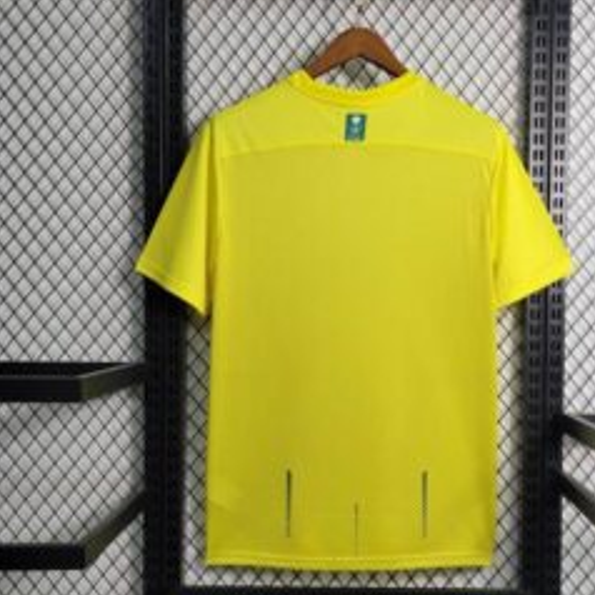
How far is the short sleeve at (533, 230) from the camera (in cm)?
113.0
